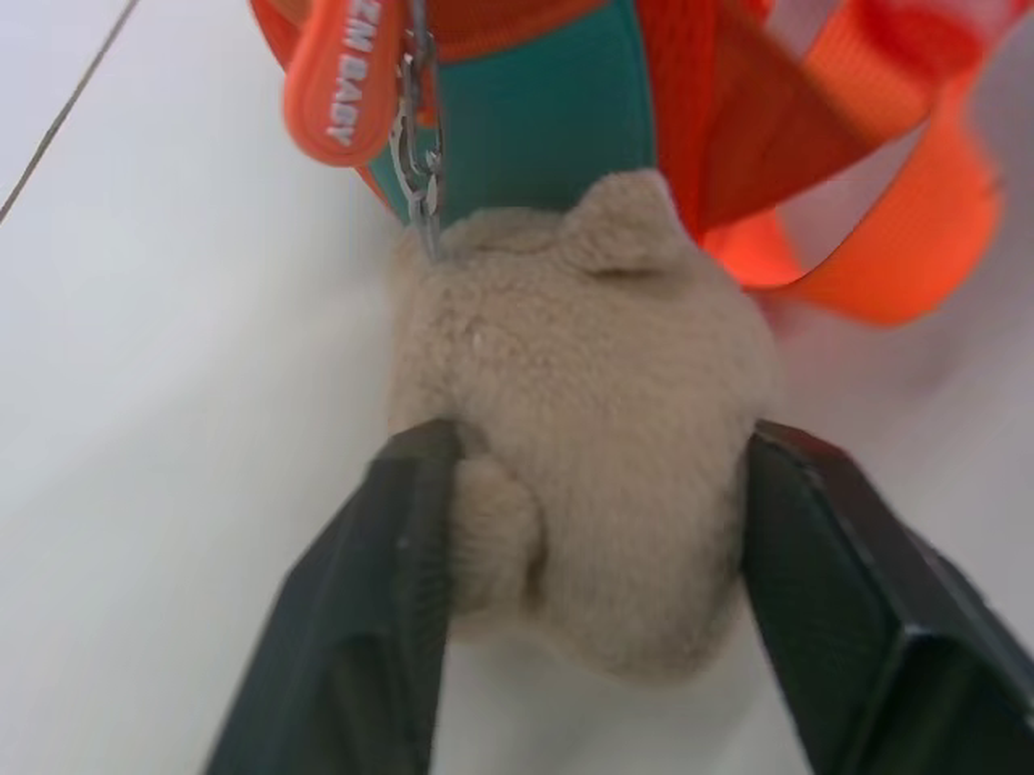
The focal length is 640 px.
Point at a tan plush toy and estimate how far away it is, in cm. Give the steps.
Pixel: (601, 364)
Endpoints: (457, 480), (776, 390)
Span in pixels = sqrt((776 - 457)**2 + (480 - 390)**2) = 331 px
Actual span ~ 4.5 cm
Depth = focal length * actual span / span in pixels = 640 * 4.5 / 331 = 8.7 cm
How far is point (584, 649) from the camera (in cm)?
8.4
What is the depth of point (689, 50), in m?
0.09
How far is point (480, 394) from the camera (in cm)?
8.9
